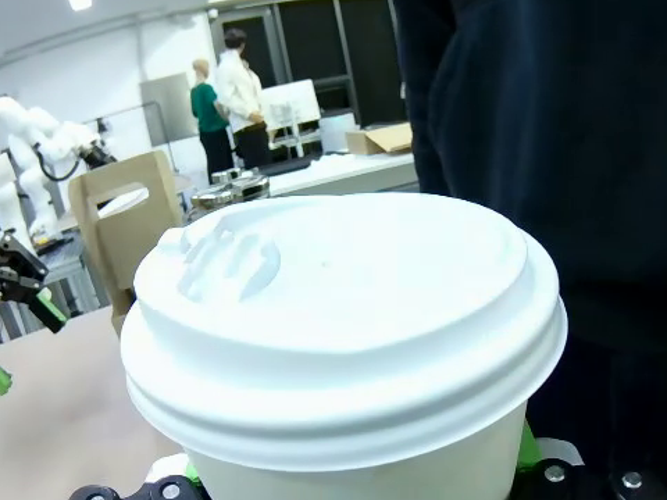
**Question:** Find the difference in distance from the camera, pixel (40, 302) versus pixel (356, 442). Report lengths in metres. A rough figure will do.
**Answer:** 0.4

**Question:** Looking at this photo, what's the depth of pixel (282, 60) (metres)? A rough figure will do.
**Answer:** 6.2

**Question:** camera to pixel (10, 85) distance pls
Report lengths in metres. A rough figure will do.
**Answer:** 5.1

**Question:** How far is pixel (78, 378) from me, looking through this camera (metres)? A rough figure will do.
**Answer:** 0.5

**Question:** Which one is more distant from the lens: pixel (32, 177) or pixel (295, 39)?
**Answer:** pixel (295, 39)

